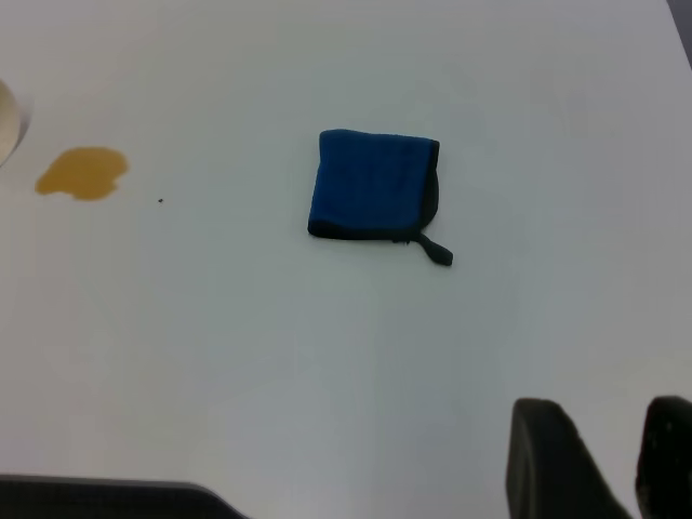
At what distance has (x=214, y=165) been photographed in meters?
0.61

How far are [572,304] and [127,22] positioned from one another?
53.7cm

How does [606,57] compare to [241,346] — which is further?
[606,57]

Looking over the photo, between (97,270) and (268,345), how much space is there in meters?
0.16

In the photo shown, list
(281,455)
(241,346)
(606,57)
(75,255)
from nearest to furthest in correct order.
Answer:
(281,455)
(241,346)
(75,255)
(606,57)

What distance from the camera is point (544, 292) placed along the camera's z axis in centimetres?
53.6

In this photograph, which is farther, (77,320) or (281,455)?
(77,320)

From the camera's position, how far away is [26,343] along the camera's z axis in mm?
513

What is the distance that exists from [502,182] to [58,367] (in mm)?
401

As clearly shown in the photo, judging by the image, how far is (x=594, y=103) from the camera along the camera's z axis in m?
0.65

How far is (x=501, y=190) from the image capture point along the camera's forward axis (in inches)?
23.25

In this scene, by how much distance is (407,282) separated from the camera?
0.54 m

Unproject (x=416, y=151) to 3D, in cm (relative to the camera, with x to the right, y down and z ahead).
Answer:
(6.9, -10.1, 58.9)

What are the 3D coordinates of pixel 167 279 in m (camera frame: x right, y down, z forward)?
(-0.142, 0.012, 0.543)

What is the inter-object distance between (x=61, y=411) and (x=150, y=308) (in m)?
0.10

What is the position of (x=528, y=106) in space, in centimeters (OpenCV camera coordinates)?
(18.3, -15.5, 64.6)

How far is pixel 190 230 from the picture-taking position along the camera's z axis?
1.864ft

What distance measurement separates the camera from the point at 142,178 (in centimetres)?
59.8

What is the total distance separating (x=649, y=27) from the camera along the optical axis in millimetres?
707

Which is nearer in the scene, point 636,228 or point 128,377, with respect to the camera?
point 128,377

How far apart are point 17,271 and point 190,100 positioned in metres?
0.23

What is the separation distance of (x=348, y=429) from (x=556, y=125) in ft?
1.17

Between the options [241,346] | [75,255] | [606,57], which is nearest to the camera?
[241,346]
